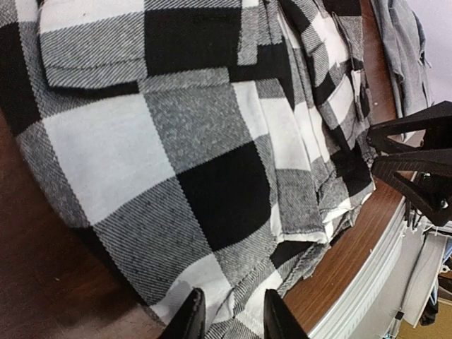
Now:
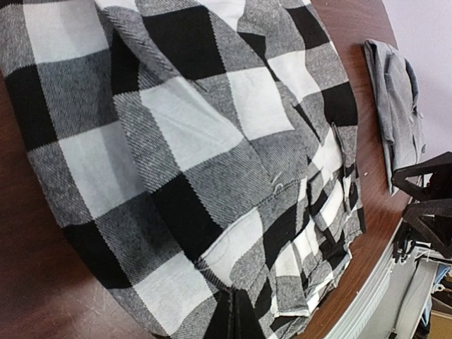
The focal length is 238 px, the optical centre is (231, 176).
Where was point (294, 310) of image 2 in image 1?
[305, 231]
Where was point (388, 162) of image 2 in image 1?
[398, 103]
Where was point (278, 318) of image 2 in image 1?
[282, 244]
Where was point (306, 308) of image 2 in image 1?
[323, 230]
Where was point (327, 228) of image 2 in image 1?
[338, 126]
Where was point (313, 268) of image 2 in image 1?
[324, 180]
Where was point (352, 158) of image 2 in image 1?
[359, 52]
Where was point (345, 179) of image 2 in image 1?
[353, 72]
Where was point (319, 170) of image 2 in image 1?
[322, 42]
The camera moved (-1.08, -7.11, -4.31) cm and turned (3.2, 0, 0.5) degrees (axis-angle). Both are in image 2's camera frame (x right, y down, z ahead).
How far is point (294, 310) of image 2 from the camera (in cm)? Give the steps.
Same point in image 1: (305, 231)
Lens distortion: too large to triangulate
Estimated depth ~ 16.8 cm
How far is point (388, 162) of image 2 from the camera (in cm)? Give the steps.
Same point in image 1: (398, 103)
Lens distortion: too large to triangulate
Estimated depth ~ 31.7 cm
